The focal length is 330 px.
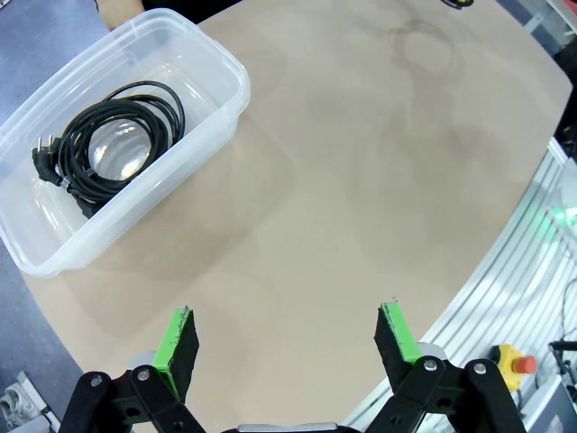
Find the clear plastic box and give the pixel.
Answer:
[221, 68]

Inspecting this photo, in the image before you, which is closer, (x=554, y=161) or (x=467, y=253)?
(x=467, y=253)

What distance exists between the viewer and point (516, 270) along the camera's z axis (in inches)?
23.61

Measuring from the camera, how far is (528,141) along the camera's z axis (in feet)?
1.654

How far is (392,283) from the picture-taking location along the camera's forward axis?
415 mm

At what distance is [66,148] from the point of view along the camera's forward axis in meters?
0.348

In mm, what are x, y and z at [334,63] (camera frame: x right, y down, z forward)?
(75, -256, 483)

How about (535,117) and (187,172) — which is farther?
(535,117)

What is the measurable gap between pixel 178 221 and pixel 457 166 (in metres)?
0.424

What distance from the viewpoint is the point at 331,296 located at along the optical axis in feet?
1.324

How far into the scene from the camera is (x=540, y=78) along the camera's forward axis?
0.560 meters

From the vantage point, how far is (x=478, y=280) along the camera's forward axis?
0.585 m

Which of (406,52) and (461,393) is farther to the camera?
(406,52)

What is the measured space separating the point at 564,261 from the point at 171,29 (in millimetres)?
977

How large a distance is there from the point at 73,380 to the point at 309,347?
1303mm

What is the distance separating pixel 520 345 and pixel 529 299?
0.353 feet

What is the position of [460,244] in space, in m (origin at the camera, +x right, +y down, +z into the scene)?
(0.255, 0.034, 0.439)

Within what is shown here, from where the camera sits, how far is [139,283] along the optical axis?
38.0cm
